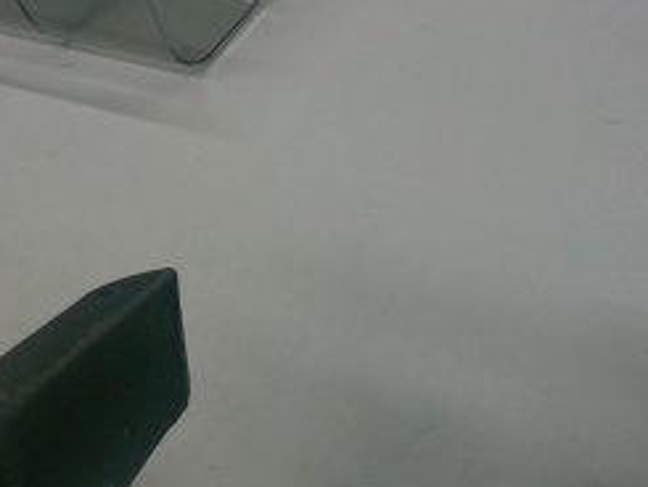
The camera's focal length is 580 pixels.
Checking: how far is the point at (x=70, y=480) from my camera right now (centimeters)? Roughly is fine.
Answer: Its depth is about 6 centimeters.
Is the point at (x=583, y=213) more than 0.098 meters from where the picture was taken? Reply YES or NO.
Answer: YES.
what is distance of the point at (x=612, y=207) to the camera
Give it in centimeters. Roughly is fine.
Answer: Somewhere near 15 centimeters.
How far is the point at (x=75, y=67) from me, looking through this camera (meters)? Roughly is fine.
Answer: I'd estimate 0.22 meters.
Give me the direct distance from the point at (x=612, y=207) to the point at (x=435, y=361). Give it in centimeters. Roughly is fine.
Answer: My estimate is 7 centimeters.
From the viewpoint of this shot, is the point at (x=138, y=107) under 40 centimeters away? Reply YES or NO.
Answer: YES.
